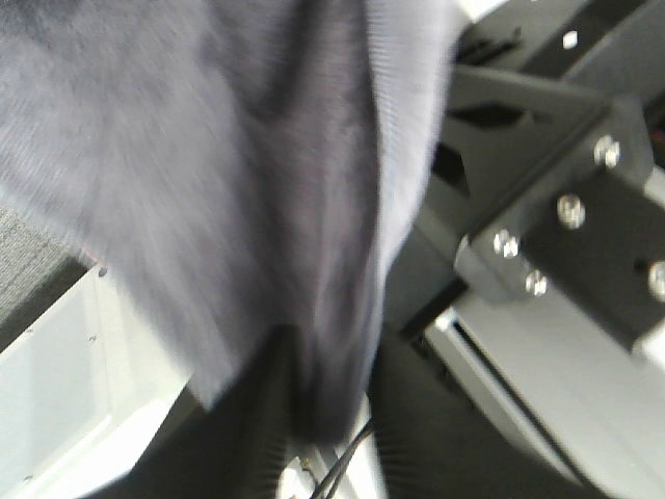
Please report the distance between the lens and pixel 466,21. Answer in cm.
About 39.4 centimeters.
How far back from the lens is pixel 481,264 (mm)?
I'd estimate 211 millimeters.
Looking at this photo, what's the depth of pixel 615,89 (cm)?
Close to 28.1 centimeters.
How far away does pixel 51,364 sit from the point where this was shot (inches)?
It's 32.8 inches away.
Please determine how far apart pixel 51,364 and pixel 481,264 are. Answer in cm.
Roughly 83.1 centimeters in a straight line.
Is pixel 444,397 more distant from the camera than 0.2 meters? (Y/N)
N
